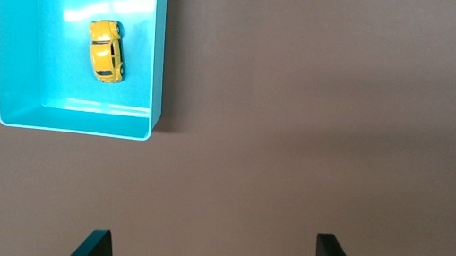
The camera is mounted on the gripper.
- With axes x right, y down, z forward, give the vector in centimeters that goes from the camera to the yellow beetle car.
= (-21.7, -15.0, 57.0)
